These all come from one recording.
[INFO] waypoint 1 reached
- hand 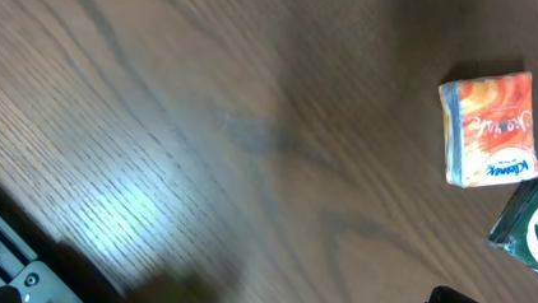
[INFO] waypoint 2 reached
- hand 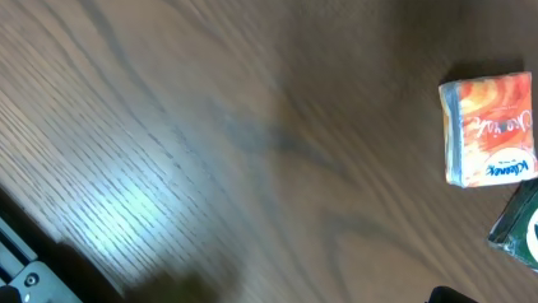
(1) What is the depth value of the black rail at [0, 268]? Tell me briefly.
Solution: 27.9 cm.
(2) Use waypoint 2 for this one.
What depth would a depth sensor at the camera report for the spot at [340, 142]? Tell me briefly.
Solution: The camera is 31.7 cm from the spot at [340, 142].
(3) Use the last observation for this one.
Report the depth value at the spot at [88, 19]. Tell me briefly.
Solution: Roughly 30.0 cm from the viewpoint.
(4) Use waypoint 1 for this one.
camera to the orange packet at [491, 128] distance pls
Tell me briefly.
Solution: I'd estimate 29.3 cm.
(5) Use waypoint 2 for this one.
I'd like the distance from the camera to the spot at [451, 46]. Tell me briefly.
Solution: It's about 32.2 cm away.
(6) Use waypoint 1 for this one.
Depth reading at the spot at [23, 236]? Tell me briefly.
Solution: Estimated at 28.5 cm.
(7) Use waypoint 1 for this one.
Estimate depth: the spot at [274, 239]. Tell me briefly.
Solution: Looks like 31.6 cm.
